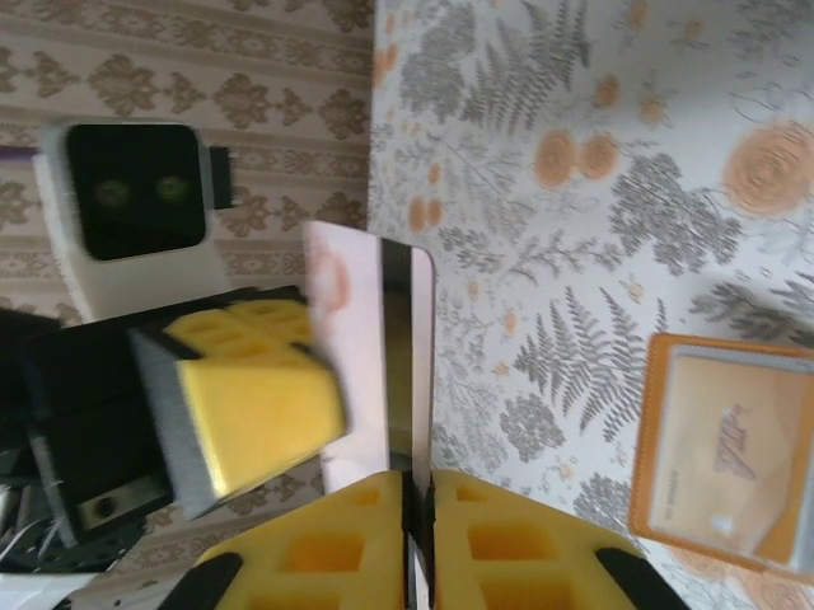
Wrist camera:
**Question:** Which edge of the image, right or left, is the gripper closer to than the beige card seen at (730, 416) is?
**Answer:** left

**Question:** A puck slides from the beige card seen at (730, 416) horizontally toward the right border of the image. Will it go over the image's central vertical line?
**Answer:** no

